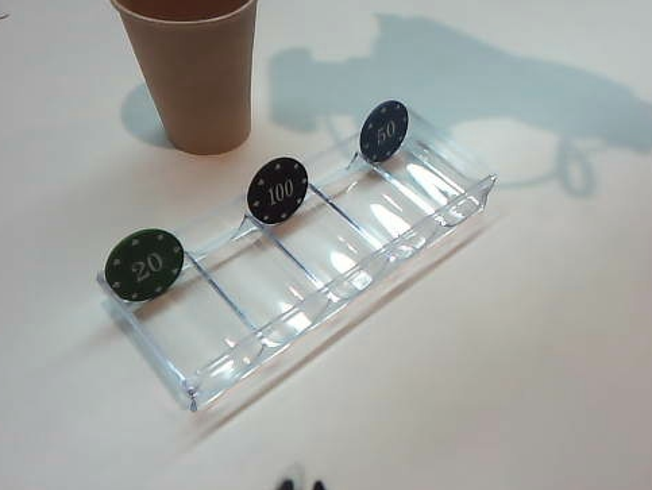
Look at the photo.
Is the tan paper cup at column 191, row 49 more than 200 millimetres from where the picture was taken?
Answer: Yes.
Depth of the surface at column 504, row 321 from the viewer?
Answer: 305 millimetres.
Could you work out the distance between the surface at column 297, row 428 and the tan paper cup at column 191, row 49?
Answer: 192 millimetres.
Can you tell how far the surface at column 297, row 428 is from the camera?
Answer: 267 millimetres.
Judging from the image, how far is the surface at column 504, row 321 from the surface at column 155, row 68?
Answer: 224 millimetres.
